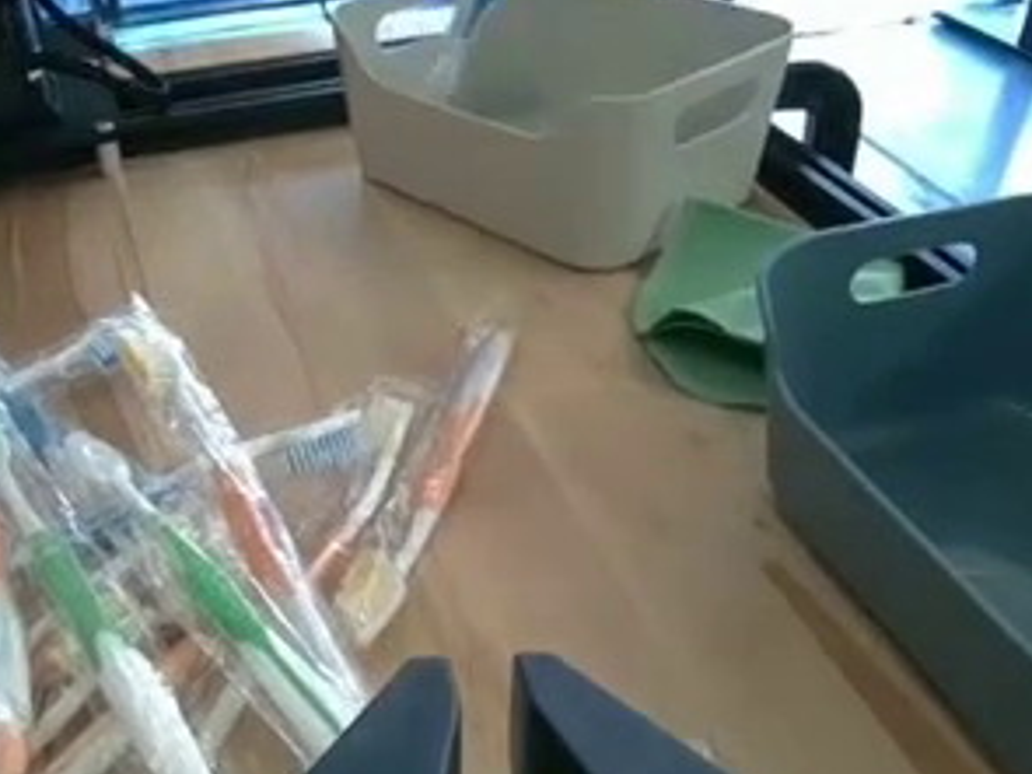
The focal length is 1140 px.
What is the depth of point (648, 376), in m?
0.442
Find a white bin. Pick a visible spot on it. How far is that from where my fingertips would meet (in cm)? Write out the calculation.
Where the fingertips would meet: pixel (497, 696), depth ≈ 10.9 cm
White bin: pixel (533, 155), depth ≈ 48.5 cm
Ahead = object depth - fingertip depth = 48.5 - 10.9 = 37.6 cm
Right of the fingertips ≈ 5.2 cm
Down from the fingertips ≈ -16.7 cm
Total distance = √(ahead² + right² + down²) = √(37.6² + 5.2² + (-16.7)²) = 41.5 cm
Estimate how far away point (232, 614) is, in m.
0.308
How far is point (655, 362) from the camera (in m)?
0.447
